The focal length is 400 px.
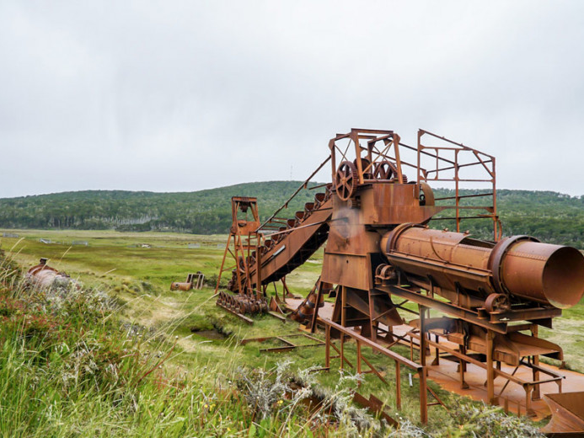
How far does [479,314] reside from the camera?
775 centimetres

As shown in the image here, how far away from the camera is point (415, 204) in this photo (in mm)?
11029

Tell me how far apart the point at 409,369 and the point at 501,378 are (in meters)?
2.39

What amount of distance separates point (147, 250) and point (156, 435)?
4574cm

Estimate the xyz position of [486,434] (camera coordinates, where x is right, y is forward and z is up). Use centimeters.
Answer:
(198, 400, -219)

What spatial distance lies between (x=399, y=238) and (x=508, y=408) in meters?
4.37

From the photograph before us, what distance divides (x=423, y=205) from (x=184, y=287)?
15422 millimetres

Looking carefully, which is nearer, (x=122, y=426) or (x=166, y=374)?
(x=122, y=426)

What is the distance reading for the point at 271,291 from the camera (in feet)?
83.4

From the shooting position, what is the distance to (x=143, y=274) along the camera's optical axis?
26.7 meters

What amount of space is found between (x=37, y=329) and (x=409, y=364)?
5.61 meters

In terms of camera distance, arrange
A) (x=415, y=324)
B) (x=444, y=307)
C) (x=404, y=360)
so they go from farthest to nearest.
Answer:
(x=415, y=324) > (x=444, y=307) > (x=404, y=360)

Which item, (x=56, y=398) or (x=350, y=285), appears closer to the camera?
(x=56, y=398)

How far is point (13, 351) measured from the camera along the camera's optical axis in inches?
123

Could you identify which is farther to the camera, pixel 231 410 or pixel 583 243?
pixel 583 243

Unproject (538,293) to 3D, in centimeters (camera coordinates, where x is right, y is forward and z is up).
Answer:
(425, 675, -129)

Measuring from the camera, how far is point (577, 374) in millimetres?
10460

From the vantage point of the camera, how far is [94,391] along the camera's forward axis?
3548 mm

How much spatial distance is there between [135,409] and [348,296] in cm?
945

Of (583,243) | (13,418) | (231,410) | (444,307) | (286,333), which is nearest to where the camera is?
(13,418)

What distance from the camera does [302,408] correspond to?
274 inches

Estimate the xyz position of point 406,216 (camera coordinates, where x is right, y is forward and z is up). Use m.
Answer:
(3.19, 10.97, 0.08)

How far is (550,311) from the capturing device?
7.69m
